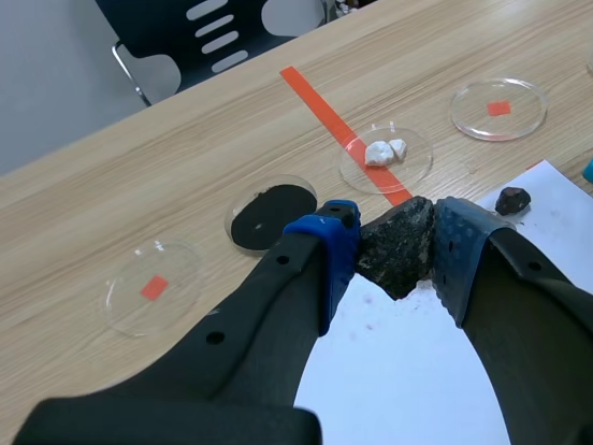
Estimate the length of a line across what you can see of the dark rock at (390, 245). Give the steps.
Real span ~ 2.3 cm
Opposite edges: (360, 241), (432, 251)
Span in the image = sqrt((432 - 360)**2 + (251 - 241)**2) = 73 px
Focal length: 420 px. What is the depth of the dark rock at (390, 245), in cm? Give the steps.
Distance = focal length * real span / span in the image = 420 * 2.3 / 73 = 13.2 cm
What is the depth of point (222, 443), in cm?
5.0
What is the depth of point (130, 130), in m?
0.537
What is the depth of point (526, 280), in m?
0.091
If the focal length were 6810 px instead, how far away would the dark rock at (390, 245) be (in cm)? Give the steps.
Distance = focal length * real span / span in the image = 6810 * 2.3 / 73 = 214.6 cm
